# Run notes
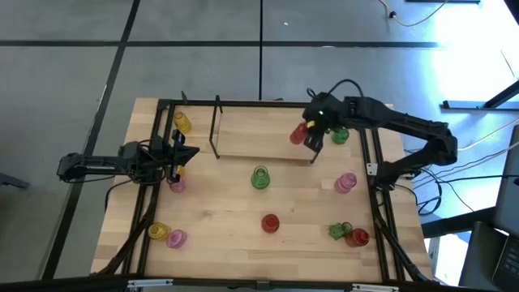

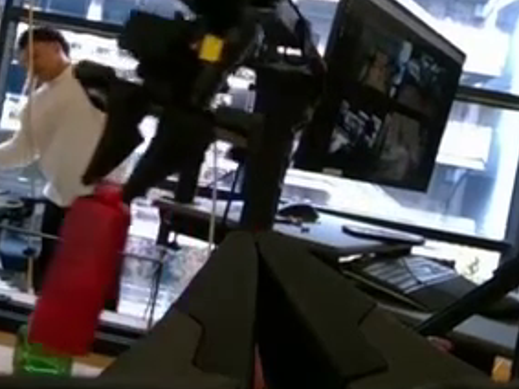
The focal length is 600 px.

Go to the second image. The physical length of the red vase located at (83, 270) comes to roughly 139 mm.
